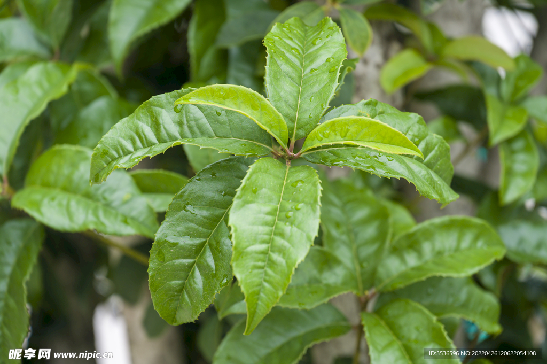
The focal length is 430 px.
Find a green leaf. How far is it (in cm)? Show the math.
Location: (175, 131)
Opposite edges: (98, 144), (267, 133)
Apparent size = √((267 - 98)² + (144 - 133)²) = 169 px
Actual size ≈ 8.5 cm
Depth = focal length × actual size / apparent size = 430 × 8.5 / 169 = 21.6 cm
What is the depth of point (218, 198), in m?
0.22
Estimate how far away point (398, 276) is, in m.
0.30
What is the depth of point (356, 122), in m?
0.20
